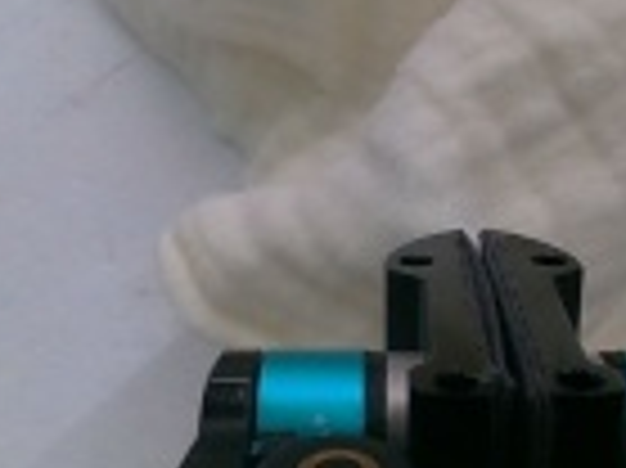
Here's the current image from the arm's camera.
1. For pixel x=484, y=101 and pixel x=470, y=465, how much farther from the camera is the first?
57 mm
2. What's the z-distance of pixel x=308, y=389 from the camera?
85 mm
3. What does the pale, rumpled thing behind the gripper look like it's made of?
Soft woven fabric.
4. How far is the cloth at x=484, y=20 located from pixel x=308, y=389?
73 mm
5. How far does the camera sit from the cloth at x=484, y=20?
138 mm
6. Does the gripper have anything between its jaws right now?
No, its jaws look closed with nothing visible between them.
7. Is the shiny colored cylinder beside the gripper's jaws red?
No, it's bright blue.
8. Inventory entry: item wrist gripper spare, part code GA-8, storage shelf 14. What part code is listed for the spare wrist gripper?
GA-8
